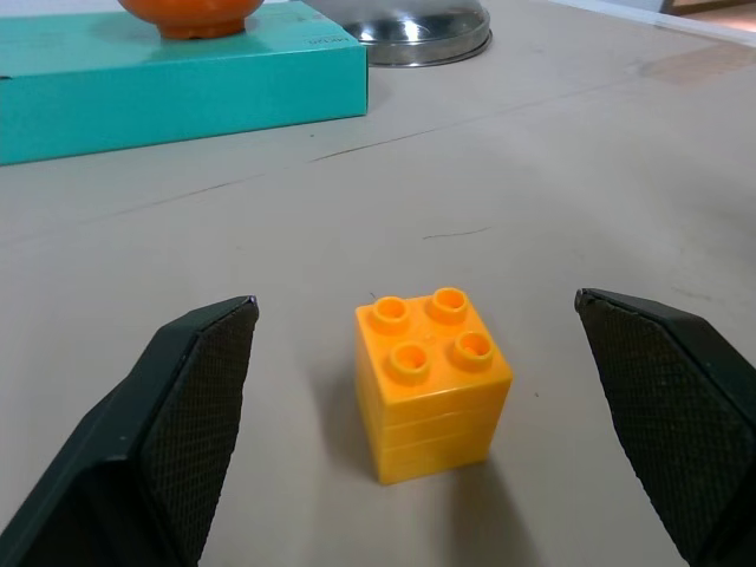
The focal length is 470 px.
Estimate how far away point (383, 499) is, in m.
0.122
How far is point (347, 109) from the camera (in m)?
0.307
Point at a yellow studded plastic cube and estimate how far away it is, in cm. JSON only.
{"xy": [434, 375], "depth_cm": 10.9}
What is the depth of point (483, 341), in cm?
11.4
